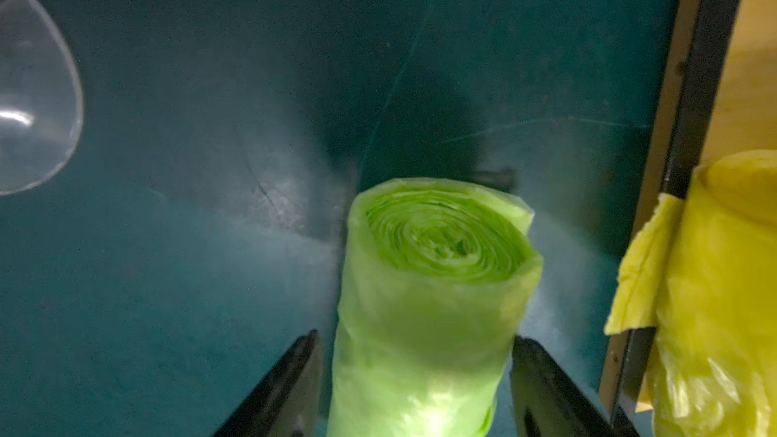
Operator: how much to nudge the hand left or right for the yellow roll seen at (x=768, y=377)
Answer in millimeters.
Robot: right by 90
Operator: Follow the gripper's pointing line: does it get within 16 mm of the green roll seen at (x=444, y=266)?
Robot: no
